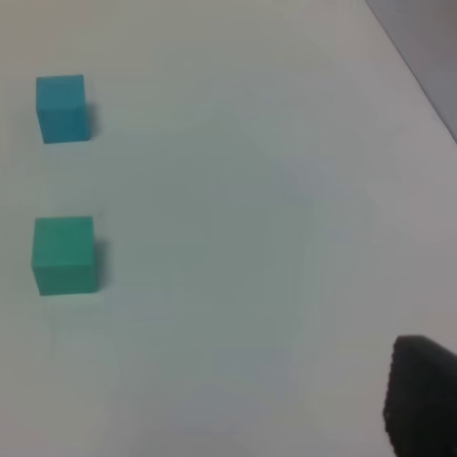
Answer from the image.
I need to move sideways to line up with the blue block at column 59, row 107, and the move is 0.068m to the left.
As far as I can tell, the blue block at column 59, row 107 is 0.473m from the camera.
